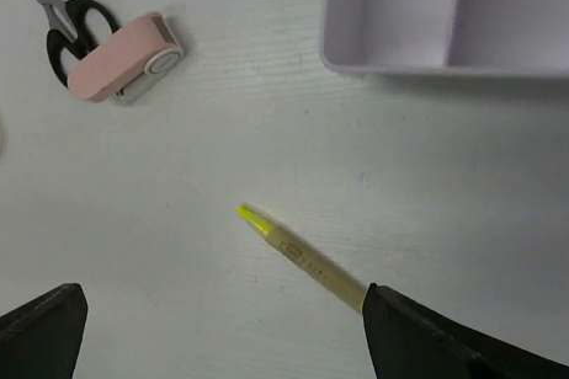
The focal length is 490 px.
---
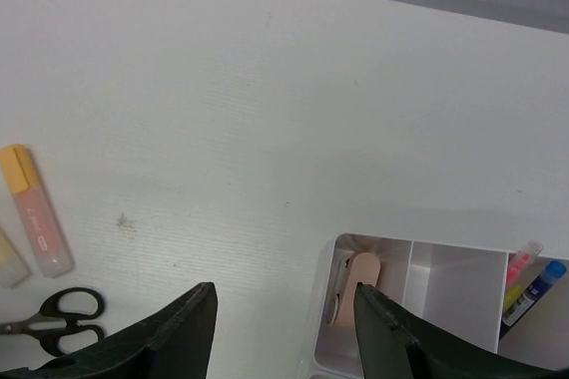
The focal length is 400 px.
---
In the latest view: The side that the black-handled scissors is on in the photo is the left.
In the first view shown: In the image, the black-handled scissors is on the left.
